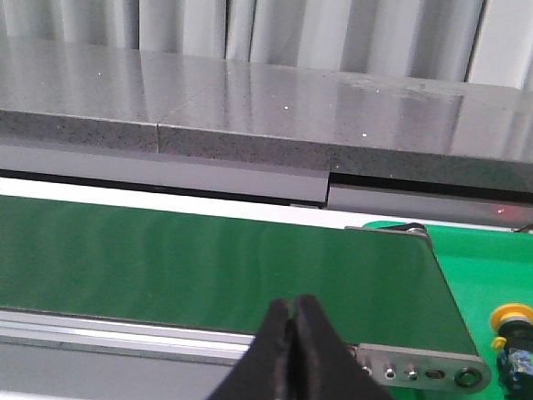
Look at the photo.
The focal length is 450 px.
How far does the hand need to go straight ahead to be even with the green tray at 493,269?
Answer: 13.3 inches
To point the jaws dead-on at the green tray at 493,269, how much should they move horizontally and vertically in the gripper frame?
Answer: right by 8.4 inches, down by 6.4 inches
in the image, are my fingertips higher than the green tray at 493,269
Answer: no
